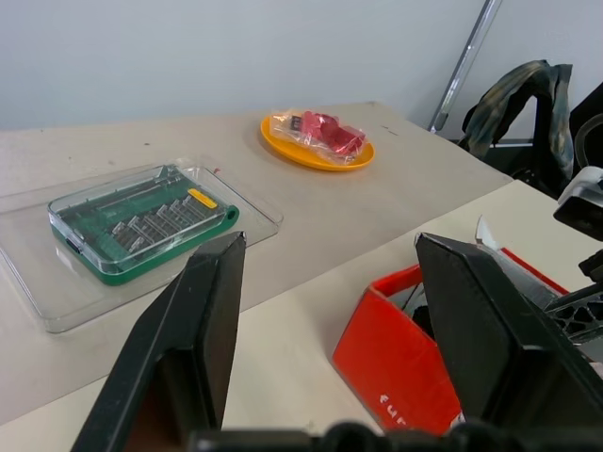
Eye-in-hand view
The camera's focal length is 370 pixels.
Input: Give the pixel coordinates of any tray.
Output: (132, 226)
